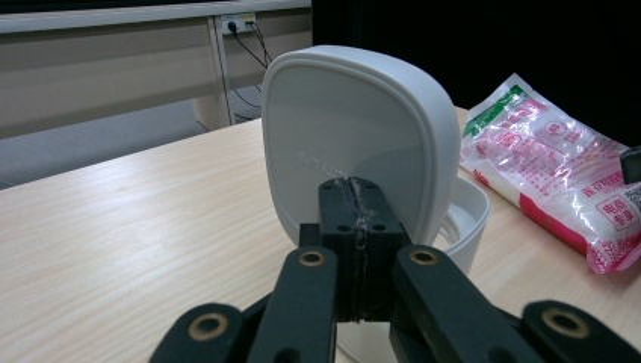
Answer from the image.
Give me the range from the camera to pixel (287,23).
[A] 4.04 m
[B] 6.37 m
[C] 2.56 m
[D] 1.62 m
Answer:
[D]
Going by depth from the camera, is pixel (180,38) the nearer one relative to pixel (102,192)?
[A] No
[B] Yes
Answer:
[A]
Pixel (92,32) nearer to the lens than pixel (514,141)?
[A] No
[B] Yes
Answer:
[A]
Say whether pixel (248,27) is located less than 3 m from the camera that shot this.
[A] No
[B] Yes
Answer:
[B]
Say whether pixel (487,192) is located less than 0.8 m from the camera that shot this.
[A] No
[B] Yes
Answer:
[B]
